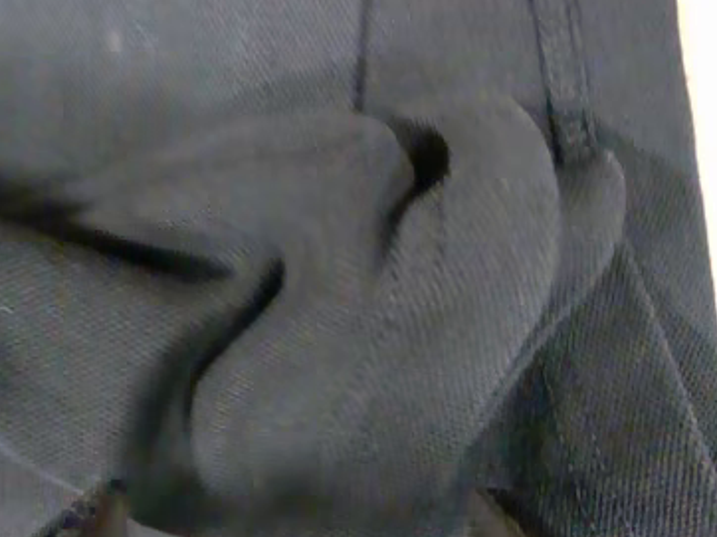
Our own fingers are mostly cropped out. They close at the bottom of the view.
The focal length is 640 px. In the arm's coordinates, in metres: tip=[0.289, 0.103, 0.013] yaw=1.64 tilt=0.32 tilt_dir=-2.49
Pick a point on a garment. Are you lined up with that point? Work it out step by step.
Garment: pixel (191, 211)
Spot straight below the gripper: (322, 480)
Error right in the picture ≈ -0.024 m
Error up in the picture ≈ 0.044 m
Picture right, in the arm's axes = (cos(yaw), sin(yaw)) = (cos(1.64), sin(1.64)) = (-0.069, 0.998)
Picture up, in the arm's axes = (-sin(yaw), cos(yaw)) = (-0.998, -0.069)
Move = error right * picture right + error up * picture up = -0.024 * (-0.069, 0.998) + 0.044 * (-0.998, -0.069) = (-0.042, -0.027) m
Goal = tip + move = (0.289, 0.103) + (-0.042, -0.027) = (0.247, 0.076) m
Length of the move = sqrt((-0.042)^2 + (-0.027)^2) = 0.050 m
Lined up (within 0.02 m)? 0.050 >= 0.02, so no
